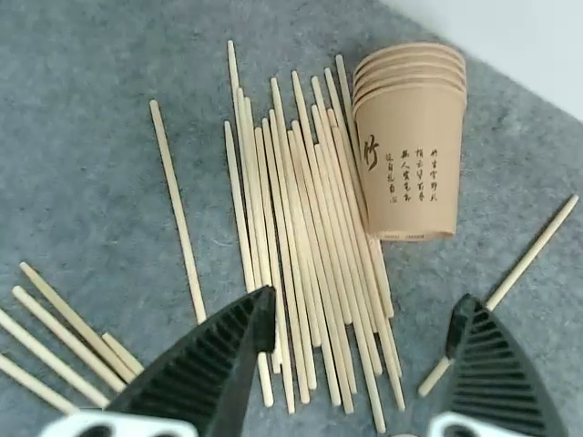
Which is nearer to us in this shot, the point at (100, 344) or the point at (456, 421)?
the point at (456, 421)
Which is nearer to us in this shot, the point at (521, 91) or the point at (332, 346)?
the point at (332, 346)
Which is nearer to us in this shot, the point at (542, 68) or the point at (46, 304)?
the point at (46, 304)
